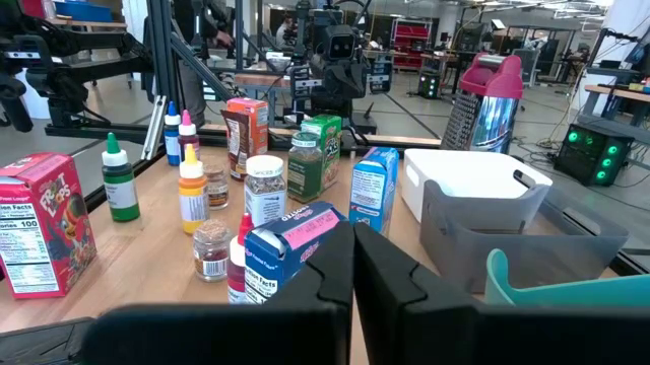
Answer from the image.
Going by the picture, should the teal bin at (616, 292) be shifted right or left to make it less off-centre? left
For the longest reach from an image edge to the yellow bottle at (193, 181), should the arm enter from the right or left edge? right
